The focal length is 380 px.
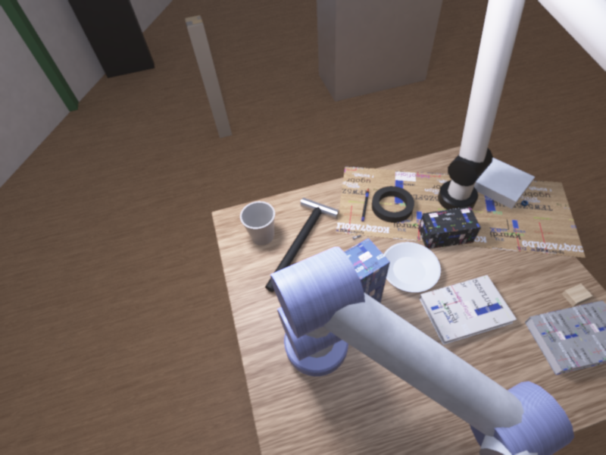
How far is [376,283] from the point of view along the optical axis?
779 mm

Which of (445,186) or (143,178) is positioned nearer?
(445,186)

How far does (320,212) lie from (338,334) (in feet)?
1.648

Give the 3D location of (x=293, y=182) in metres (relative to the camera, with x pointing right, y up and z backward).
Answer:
(-0.057, 0.272, -2.309)

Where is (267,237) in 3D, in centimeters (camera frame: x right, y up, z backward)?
(-9.2, -2.7, -99.6)

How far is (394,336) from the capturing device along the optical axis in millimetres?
583

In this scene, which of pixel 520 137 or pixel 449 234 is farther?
pixel 520 137

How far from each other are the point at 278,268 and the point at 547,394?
589 mm

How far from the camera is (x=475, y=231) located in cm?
94.4

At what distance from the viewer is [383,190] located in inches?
42.52

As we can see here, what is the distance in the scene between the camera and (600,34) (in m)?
0.607

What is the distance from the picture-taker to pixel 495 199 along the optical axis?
106.1 cm

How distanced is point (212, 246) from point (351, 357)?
137.4 cm

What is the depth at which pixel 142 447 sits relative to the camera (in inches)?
59.01

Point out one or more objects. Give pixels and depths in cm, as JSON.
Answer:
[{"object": "book", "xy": [466, 309], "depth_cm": 85.8}, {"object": "cup", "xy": [258, 219], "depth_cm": 103.2}, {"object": "block", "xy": [576, 294], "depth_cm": 86.7}]

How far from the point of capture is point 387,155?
7.870 feet

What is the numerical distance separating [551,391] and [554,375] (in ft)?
0.118

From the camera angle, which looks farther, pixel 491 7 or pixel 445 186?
pixel 445 186
